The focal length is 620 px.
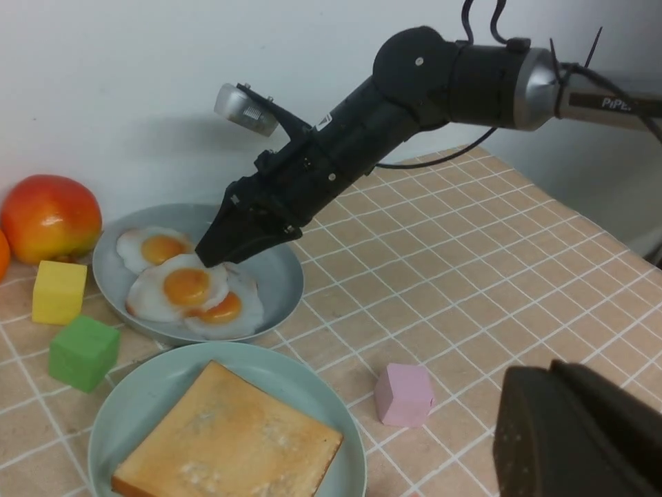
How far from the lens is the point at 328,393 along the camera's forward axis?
0.486 meters

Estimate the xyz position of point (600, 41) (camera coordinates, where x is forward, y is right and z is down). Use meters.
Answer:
(1.010, 0.424, -0.327)

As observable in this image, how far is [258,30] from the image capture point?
1.930 ft

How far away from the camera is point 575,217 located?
85.0 centimetres

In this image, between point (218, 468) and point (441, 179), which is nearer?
point (218, 468)

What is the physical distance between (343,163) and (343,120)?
3.2 centimetres

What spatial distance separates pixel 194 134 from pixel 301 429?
1.051ft

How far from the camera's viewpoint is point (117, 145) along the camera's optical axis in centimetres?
56.3

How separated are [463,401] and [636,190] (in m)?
1.231

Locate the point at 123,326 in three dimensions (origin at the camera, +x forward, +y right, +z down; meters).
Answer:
(0.505, -0.170, 0.064)

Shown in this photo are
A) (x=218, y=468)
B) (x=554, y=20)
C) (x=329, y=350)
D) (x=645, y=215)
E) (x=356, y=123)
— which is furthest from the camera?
(x=645, y=215)

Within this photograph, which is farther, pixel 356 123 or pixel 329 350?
pixel 329 350

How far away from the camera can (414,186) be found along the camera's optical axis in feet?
2.677

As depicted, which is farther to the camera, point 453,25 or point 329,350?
point 453,25

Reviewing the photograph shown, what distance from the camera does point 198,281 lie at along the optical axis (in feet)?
1.780

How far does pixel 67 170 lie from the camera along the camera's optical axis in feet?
1.791

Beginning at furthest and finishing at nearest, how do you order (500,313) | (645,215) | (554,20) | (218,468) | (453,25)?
(645,215), (554,20), (453,25), (500,313), (218,468)

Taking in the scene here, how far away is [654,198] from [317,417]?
1.521 metres

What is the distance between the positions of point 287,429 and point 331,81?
16.04 inches

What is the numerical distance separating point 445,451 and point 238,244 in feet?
0.771

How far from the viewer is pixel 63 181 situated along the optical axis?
1.694ft

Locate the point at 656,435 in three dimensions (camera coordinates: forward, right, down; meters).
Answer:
(0.094, 0.048, 0.028)

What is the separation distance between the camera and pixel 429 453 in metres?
0.491
